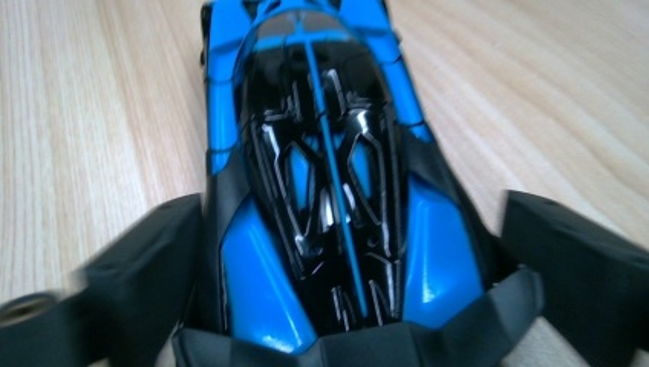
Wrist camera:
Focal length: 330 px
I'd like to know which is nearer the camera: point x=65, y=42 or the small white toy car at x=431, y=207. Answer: Not in frame
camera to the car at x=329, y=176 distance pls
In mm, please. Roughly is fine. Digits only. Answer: 75
